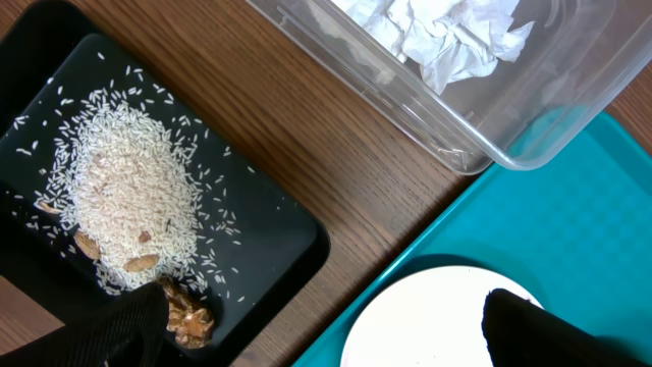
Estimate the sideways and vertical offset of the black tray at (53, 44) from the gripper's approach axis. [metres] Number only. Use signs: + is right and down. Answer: -0.209, -0.058
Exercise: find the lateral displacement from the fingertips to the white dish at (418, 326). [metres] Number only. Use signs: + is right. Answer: 0.081
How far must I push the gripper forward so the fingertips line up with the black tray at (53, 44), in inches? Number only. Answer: 7.9
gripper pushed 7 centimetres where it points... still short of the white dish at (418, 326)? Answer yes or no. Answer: Yes.
